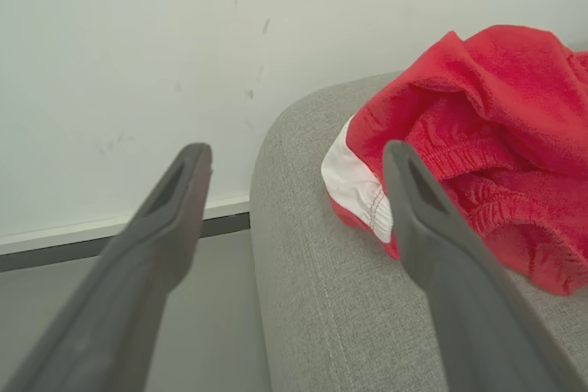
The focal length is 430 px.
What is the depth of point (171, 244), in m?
0.082
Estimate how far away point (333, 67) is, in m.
0.570
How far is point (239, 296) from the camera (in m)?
0.625
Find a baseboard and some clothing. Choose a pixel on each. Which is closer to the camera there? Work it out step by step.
Baseboard: pixel (100, 228), depth: about 65.3 cm
Clothing: pixel (574, 171), depth: about 21.1 cm
Comparison: 21.1 < 65.3
Closer to the camera: clothing
